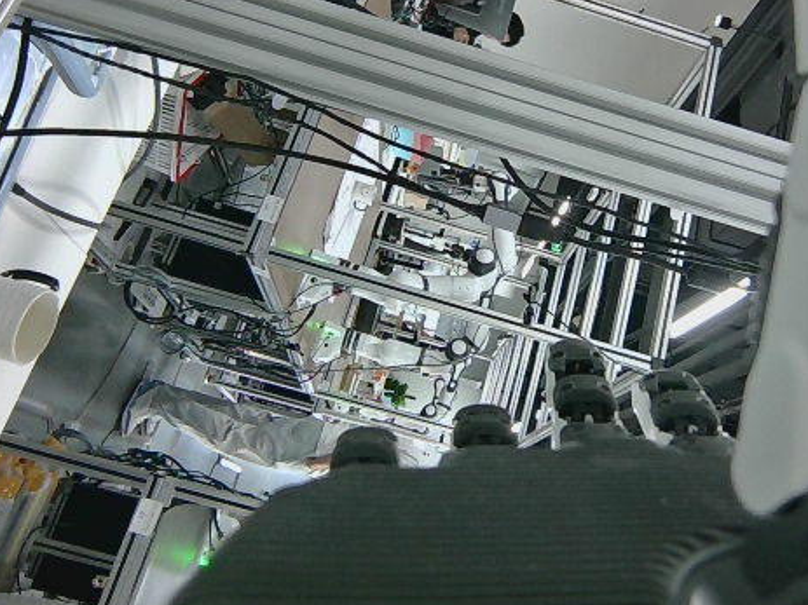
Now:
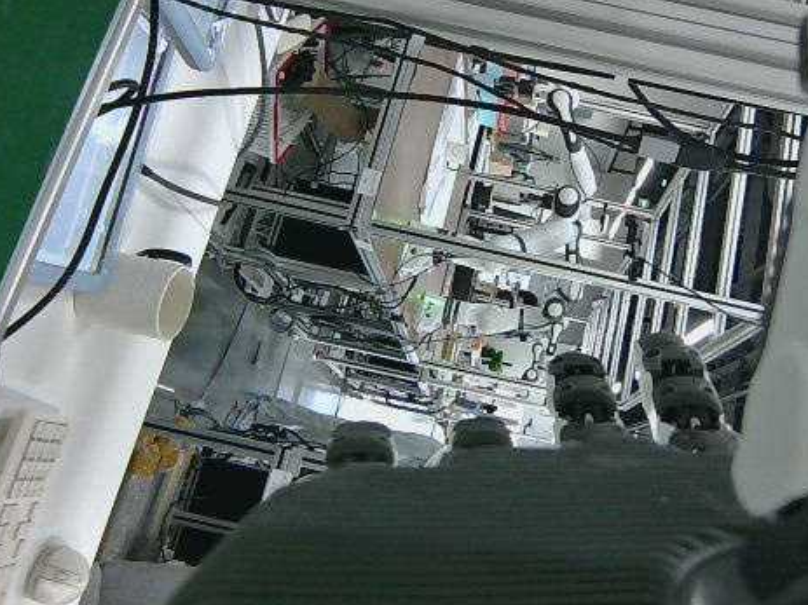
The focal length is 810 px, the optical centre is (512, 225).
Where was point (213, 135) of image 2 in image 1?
[98, 155]
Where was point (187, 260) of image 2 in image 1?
[54, 283]
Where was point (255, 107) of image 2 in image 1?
[151, 126]
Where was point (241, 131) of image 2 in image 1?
[130, 153]
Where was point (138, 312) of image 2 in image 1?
out of view
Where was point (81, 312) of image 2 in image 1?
out of view
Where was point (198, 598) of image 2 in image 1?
on the gripper
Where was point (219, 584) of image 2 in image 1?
on the gripper
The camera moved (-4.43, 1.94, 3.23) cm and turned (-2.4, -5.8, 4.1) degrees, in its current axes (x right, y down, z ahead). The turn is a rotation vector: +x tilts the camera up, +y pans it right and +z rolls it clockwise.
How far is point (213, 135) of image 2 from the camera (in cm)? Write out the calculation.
In image 1: (98, 155)
Lens distortion: small
Corrected for the turn = (98, 155) rotated by (2.4, 5.8, -4.1) degrees = (190, 150)
Shift in x = 190 - 213 = -23 px
Pixels from centre = 190 - 512 = -322 px
Depth = (focal length * move right - pixels from centre * move ahead) / shift = (810 * (-4.43) - (-322) * 3.23) / (-23) = (-3588.3 - (-1040.06)) / (-23) = -2548.24 / (-23) = 110.8 cm
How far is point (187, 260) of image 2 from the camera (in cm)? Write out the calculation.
In image 1: (54, 283)
Lens distortion: small
Corrected for the turn = (54, 283) rotated by (2.4, 5.8, -4.1) degrees = (161, 275)
Shift in x = 161 - 187 = -26 px
Pixels from centre = 161 - 512 = -351 px
Depth = (focal length * move right - pixels from centre * move ahead) / shift = (810 * (-4.43) - (-351) * 3.23) / (-26) = (-3588.3 - (-1133.73)) / (-26) = -2454.57 / (-26) = 94.4 cm
